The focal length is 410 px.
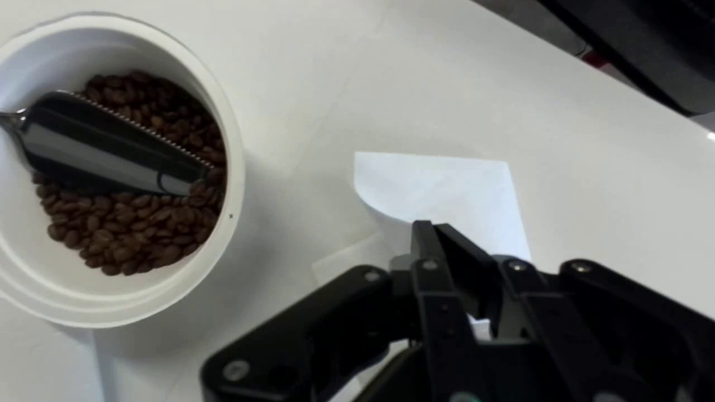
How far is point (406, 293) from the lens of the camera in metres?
0.122

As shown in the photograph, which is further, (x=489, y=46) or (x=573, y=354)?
(x=489, y=46)

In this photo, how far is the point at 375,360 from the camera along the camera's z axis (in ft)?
0.395

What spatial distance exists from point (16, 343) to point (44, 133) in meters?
0.141

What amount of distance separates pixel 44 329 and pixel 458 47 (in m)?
0.313

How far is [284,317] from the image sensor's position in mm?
101

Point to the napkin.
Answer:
(469,192)

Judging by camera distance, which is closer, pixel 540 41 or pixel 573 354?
pixel 573 354

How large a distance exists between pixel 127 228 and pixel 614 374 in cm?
25.3

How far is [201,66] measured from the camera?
0.203m

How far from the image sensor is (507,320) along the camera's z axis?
0.332 ft

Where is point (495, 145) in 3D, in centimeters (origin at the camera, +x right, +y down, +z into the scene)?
(8.2, -3.5, 24.9)

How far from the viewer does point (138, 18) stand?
0.260 m

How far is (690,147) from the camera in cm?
24.3

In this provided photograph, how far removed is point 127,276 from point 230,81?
132 millimetres

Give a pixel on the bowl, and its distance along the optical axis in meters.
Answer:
(234, 168), 0.202 meters

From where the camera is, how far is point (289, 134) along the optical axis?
0.256 m

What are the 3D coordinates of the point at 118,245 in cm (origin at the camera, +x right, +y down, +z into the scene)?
(-14.2, 2.5, 24.1)

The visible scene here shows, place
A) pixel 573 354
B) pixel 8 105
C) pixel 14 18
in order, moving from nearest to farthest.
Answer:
1. pixel 573 354
2. pixel 8 105
3. pixel 14 18
